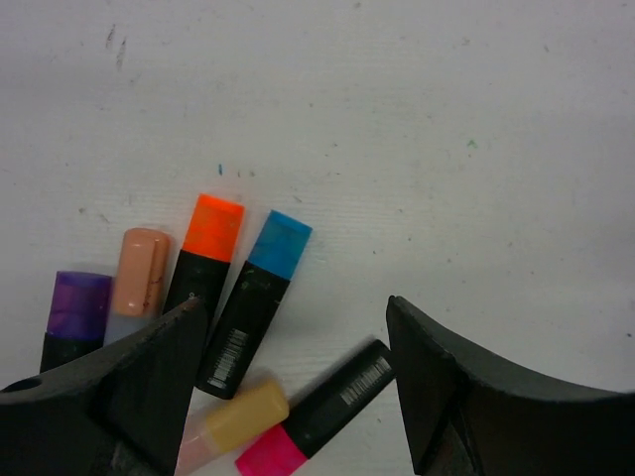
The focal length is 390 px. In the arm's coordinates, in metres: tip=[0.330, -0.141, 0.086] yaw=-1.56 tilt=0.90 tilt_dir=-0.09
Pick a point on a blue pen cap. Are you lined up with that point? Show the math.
Blue pen cap: at (283, 237)
Where the gripper would land if lowered vertically: (291, 290)
Offset right in the image ≈ -0.006 m
Offset up in the image ≈ 0.029 m
Image right, in the arm's axes = (cos(yaw), sin(yaw)) = (cos(-1.56), sin(-1.56)) = (0.011, -1.000)
Image up, in the arm's axes = (-sin(yaw), cos(yaw)) = (1.000, 0.011)
Move = offset right · image right + offset up · image up = -0.006 · (0.011, -1.000) + 0.029 · (1.000, 0.011) = (0.029, 0.006) m
New position = tip + move = (0.330, -0.141) + (0.029, 0.006) = (0.359, -0.135) m
Distance to move = √(0.029² + 0.006²) = 0.030 m
Lined up (within 0.02 m)? 0.030 ≥ 0.02, so no
